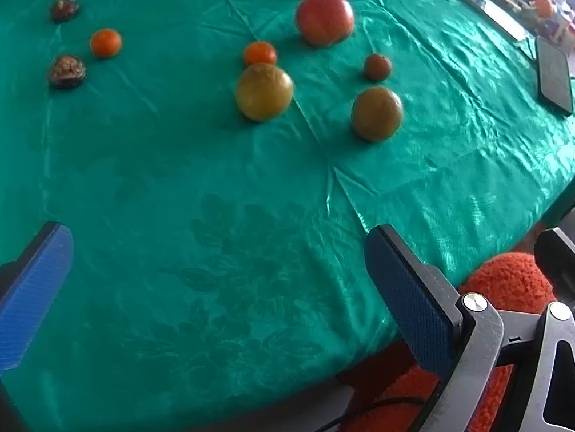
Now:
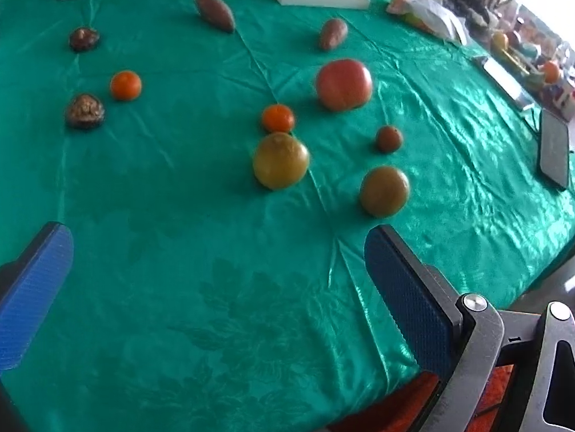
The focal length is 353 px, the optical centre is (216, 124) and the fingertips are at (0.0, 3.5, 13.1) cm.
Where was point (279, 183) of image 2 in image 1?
[264, 113]
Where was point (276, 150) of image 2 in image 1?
[257, 79]
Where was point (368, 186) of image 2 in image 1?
[359, 109]
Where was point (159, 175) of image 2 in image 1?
[143, 121]
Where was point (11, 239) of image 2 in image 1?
out of view
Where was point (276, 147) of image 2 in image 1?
[257, 76]
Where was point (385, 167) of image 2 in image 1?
[375, 89]
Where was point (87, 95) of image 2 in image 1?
[67, 55]
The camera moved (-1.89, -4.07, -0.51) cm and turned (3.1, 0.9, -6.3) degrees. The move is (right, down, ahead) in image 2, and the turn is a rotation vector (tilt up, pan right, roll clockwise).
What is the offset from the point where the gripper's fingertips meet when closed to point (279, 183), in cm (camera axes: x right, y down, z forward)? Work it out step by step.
Same point in image 1: (264, 113)
Lens distortion: small
Without the rotation = (264, 113) rotated by (-3.1, -0.9, 6.3) degrees = (258, 137)
Parallax in y = 137 - 183 = -46 px
Pixels from centre = 137 - 124 = 13 px
Depth = (focal length × move down - pixels from centre × move ahead) / parallax = (353 × (-4.07) - 13 × (-0.51)) / (-46) = (-1436.71 - (-6.63)) / (-46) = -1430.08 / (-46) = 31.1 cm
Right of the camera ≈ 5.7 cm
Down from the camera ≈ 5.3 cm
Offset = (right, down, depth) - fingertips = (5.7, 5.3, 31.1) - (0.0, 3.5, 13.1) = (5.7, 1.8, 18.0) cm
Between the fingers? no
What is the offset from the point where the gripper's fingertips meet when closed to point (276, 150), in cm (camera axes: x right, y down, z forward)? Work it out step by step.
Same point in image 1: (257, 79)
Lens distortion: small
Without the rotation = (257, 79) rotated by (-3.1, -0.9, 6.3) degrees = (255, 103)
Parallax in y = 103 - 150 = -47 px
Pixels from centre = 103 - 124 = -21 px
Depth = (focal length × move down - pixels from centre × move ahead) / parallax = (353 × (-4.07) - (-21) × (-0.51)) / (-47) = (-1436.71 - 10.71) / (-47) = -1447.42 / (-47) = 30.8 cm
Right of the camera = (x - centre x) × depth / focal length = (276 - 216) × 30.8 / 353 = 5.2 cm
Down from the camera = (y - centre y) × depth / focal length = (150 - 124) × 30.8 / 353 = 2.3 cm
Offset = (right, down, depth) - fingertips = (5.2, 2.3, 30.8) - (0.0, 3.5, 13.1) = (5.2, -1.2, 17.7) cm
Between the fingers? no
